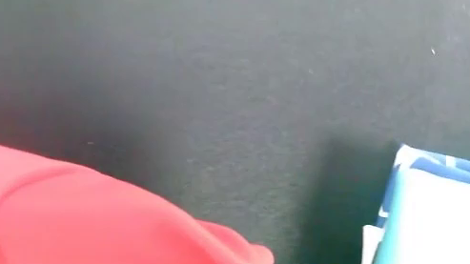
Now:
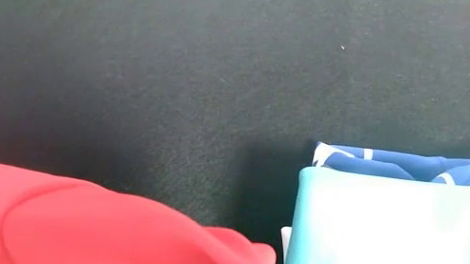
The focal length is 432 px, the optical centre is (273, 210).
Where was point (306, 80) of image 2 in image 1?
[393, 80]
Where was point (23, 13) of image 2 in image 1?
out of view
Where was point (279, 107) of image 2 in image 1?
[365, 104]
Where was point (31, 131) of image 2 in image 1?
[121, 102]
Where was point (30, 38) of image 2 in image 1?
[126, 9]
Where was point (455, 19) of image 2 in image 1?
out of view
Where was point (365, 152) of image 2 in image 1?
[447, 159]
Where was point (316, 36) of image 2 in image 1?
[408, 37]
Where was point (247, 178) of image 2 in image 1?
[326, 172]
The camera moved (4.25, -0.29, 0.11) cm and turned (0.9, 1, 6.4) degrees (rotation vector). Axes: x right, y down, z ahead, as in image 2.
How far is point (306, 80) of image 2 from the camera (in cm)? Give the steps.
Match in image 1: (393, 80)
Lens distortion: small
Without the rotation = (393, 80) rotated by (-0.9, -1, -6.4) degrees = (370, 76)
Shift in x = 370 - 306 = 64 px
Pixels from centre = 370 - 273 = 97 px
Depth = (focal length · move right - pixels from centre · move ahead) / shift = (432 · 4.25 - 97 · 0.11) / 64 = (1836 - 10.67) / 64 = 1825.33 / 64 = 28.5 cm
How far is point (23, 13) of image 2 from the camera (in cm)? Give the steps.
Match in image 1: out of view, so can't triangulate
Depth by eye ≈ 28.2 cm
